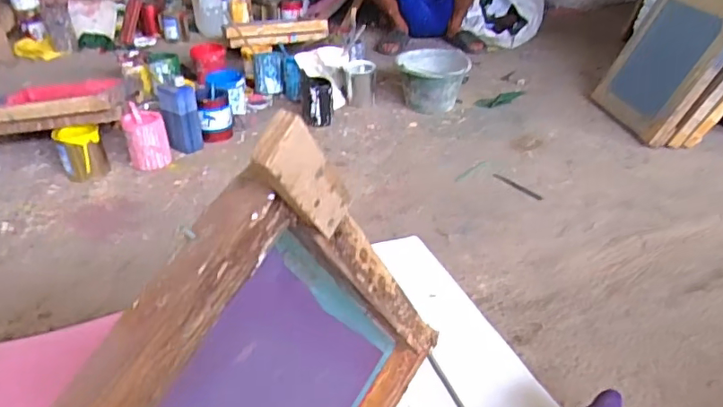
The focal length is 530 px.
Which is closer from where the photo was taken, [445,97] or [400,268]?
[400,268]

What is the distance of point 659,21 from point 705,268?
2.505ft

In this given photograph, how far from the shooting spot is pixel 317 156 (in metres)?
0.28

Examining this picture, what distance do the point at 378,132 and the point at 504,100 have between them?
41.0cm

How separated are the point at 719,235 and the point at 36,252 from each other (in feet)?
4.66

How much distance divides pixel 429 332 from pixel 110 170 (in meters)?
1.05

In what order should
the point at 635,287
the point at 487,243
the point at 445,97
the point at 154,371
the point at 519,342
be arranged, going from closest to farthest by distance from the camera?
the point at 154,371 < the point at 519,342 < the point at 635,287 < the point at 487,243 < the point at 445,97

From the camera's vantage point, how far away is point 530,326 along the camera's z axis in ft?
3.02

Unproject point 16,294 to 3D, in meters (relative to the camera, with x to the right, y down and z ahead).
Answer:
(-0.681, 0.180, 1.045)

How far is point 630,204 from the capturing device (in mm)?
1164

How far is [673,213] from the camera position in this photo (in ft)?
3.98

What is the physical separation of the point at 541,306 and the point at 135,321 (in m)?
0.83

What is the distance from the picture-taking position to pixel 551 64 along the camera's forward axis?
184.1 cm

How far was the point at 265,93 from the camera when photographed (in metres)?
1.69

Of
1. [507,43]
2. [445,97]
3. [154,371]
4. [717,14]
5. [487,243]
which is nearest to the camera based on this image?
[154,371]

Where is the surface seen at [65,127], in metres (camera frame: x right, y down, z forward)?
(-0.719, -0.184, 1.283)

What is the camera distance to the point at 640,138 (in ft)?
4.56

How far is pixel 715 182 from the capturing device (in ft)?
4.08

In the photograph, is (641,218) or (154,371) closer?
(154,371)

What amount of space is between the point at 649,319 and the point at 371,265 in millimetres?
737

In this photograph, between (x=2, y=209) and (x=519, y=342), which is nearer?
(x=519, y=342)

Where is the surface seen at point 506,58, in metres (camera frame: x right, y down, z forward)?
(0.534, -0.534, 1.949)

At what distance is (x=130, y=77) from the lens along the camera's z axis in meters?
1.64
